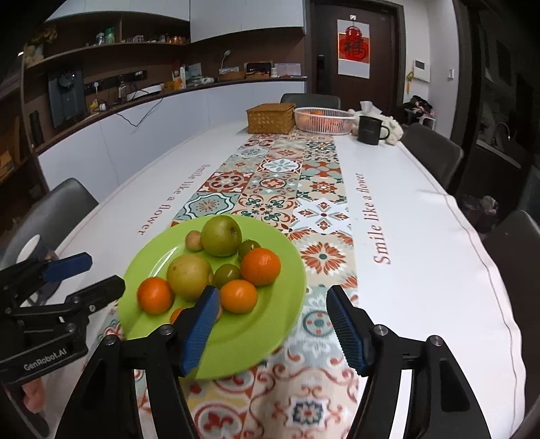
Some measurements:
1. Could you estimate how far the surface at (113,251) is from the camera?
10.8 in
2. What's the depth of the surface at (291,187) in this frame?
15.5 in
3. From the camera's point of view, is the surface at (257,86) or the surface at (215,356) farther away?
the surface at (257,86)
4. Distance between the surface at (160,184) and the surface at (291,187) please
12.4 in
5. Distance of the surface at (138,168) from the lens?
40.0 in
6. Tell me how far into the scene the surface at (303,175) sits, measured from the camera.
17.0 in
